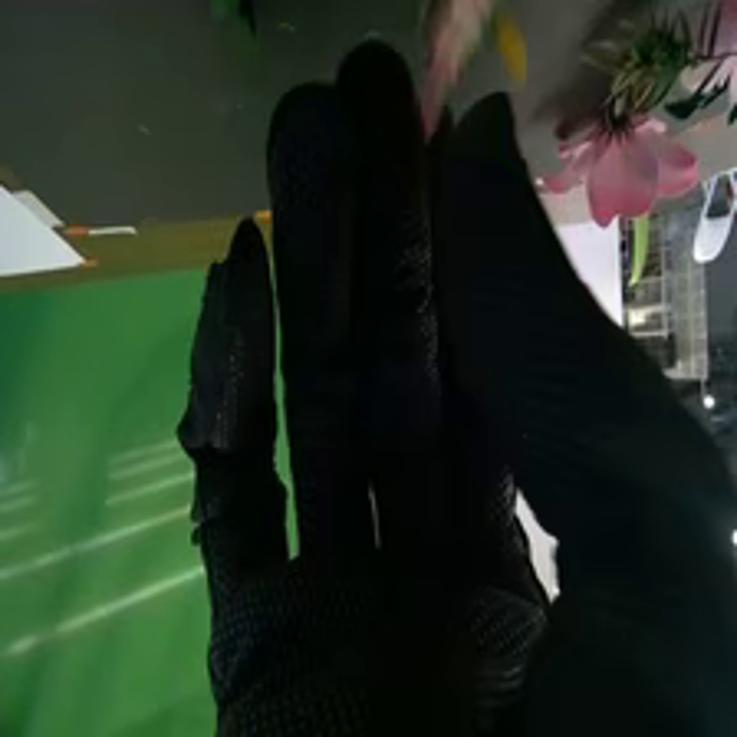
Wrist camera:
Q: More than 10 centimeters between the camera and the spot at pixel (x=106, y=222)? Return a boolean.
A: true
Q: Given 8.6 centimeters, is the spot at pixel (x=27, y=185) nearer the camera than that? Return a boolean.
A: false
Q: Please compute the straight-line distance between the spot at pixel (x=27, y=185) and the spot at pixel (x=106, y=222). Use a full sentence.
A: The segment joining the spot at pixel (x=27, y=185) and the spot at pixel (x=106, y=222) has a length of 5.7 centimeters.
